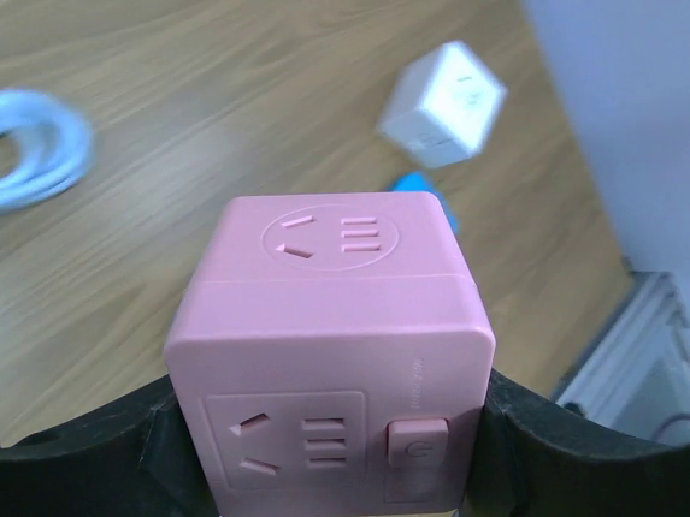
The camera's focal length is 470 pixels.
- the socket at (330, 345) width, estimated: 6 cm
